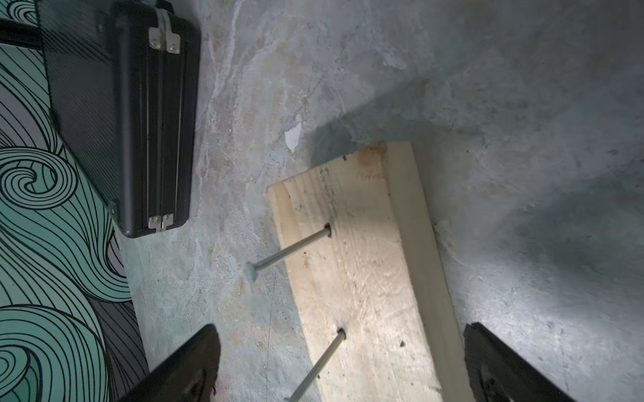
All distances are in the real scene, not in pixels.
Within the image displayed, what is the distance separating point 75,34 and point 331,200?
1.077 feet

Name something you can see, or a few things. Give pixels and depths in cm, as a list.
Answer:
- nail (316,369): 12.0 cm
- black case (125,109): 22.1 cm
- block (371,285): 11.2 cm

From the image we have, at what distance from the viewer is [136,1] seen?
7.83 inches

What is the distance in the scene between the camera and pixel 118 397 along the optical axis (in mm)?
555

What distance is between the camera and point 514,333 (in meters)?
0.113

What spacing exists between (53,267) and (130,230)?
0.434 m

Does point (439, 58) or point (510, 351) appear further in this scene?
point (439, 58)

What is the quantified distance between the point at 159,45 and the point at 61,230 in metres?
0.547

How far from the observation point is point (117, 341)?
56.6cm

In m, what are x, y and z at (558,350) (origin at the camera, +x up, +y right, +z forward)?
(-0.063, 0.106, 0.103)

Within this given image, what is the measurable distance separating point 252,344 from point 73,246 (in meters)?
0.530

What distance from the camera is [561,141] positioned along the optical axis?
0.092m

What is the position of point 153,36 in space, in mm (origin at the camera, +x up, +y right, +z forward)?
(122, -133, 203)

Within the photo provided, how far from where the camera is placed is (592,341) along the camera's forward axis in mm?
96

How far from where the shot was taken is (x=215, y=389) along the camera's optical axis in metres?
0.339

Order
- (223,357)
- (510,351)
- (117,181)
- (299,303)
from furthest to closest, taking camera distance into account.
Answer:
1. (223,357)
2. (117,181)
3. (299,303)
4. (510,351)

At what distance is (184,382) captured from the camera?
3.18 inches

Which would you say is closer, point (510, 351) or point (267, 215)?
point (510, 351)
